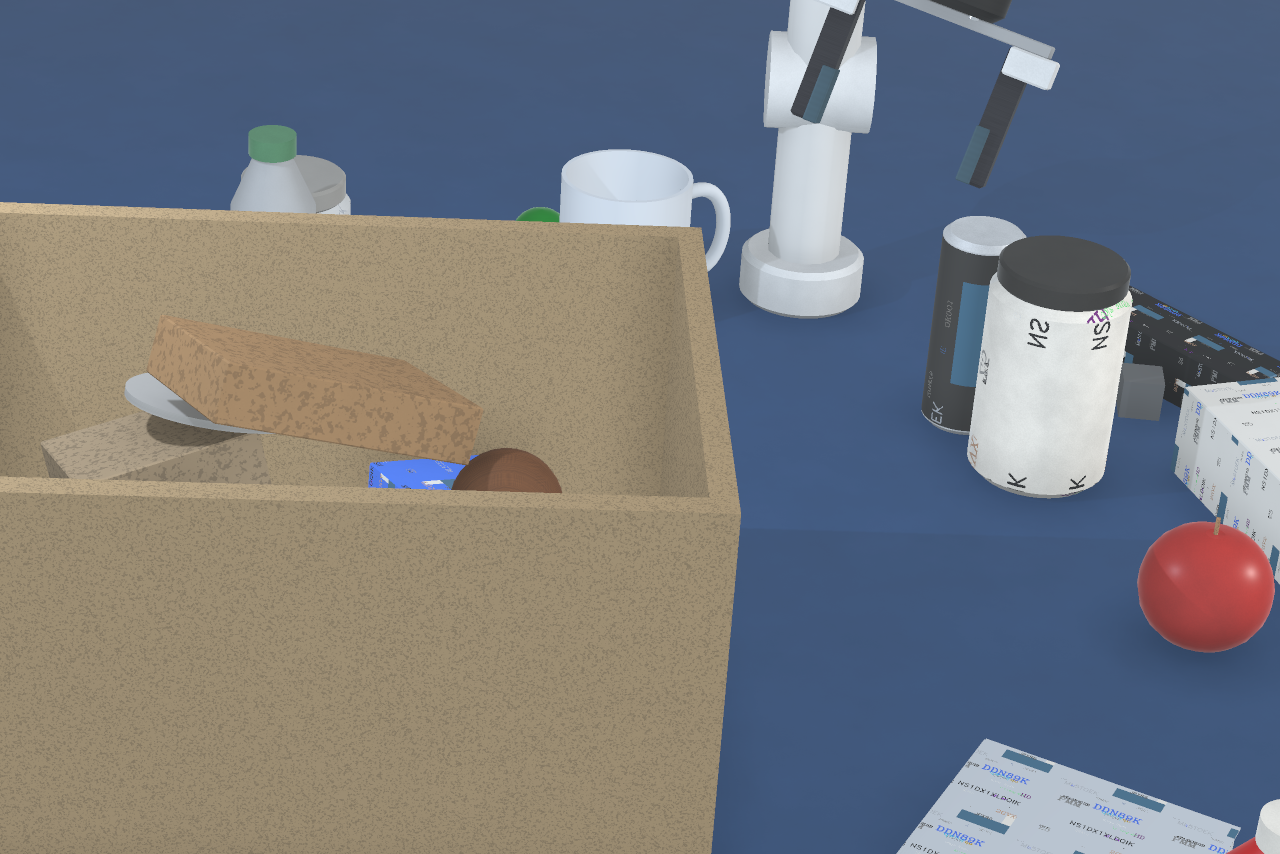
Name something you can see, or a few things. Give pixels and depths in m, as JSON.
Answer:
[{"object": "can", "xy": [961, 317], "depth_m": 1.646}, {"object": "block", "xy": [1140, 391], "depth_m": 1.710}]

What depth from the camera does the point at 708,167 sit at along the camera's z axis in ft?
6.703

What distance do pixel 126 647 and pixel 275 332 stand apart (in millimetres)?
290

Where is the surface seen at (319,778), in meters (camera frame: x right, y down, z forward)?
(-0.148, 0.163, 1.215)

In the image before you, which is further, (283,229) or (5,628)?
(283,229)

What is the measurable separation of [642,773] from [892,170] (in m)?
0.934

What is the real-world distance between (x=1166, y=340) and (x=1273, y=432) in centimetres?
16.4

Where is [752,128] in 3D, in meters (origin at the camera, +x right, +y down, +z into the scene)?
(0.091, -0.241, 2.118)

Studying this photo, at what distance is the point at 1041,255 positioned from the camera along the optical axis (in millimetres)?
1591

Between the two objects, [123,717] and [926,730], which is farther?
[926,730]

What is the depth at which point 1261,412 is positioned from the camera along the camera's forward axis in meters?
1.609

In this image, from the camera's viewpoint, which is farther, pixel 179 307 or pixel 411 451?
pixel 179 307

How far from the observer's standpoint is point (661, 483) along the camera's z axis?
1.472 meters

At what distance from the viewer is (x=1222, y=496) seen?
1602mm

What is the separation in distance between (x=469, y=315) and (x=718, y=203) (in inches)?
16.27

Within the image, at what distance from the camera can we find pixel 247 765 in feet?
3.970

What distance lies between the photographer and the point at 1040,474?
63.28 inches

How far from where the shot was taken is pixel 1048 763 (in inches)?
52.77
